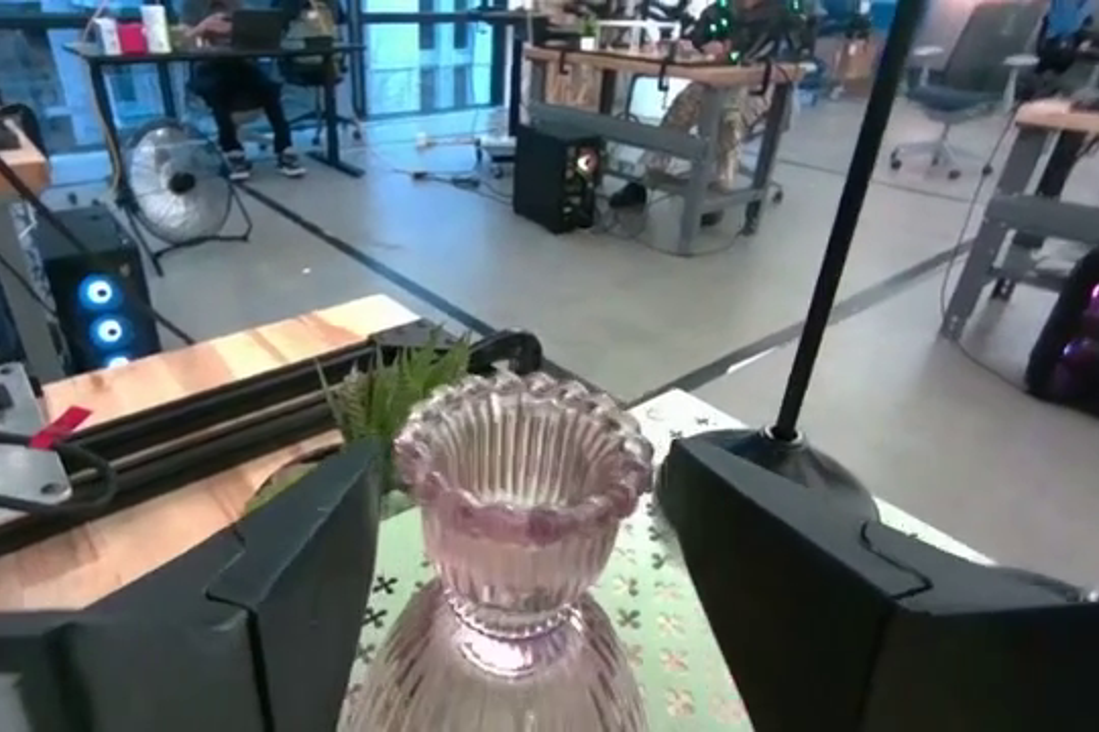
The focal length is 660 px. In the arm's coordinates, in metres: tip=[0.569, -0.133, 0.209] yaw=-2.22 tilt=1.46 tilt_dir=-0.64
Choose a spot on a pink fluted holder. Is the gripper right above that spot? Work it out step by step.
Pink fluted holder: at (517, 531)
Where the gripper would land: (539, 475)
Error right in the picture ≈ -0.004 m
Error up in the picture ≈ -0.019 m
Picture right, in the arm's axes = (cos(yaw), sin(yaw)) = (cos(-2.22), sin(-2.22)) = (-0.605, -0.797)
Picture up, in the arm's axes = (-sin(yaw), cos(yaw)) = (0.797, -0.605)
Move = error right × picture right + error up × picture up = -0.004 × (-0.605, -0.797) + (-0.019) × (0.797, -0.605) = (-0.013, 0.015) m
Goal = tip + move = (0.569, -0.133) + (-0.013, 0.015) = (0.556, -0.118) m
Distance to move = √((-0.013)² + 0.015²) = 0.01985 m
Lined up (within 0.02 m)? 0.01985 < 0.02, so yes
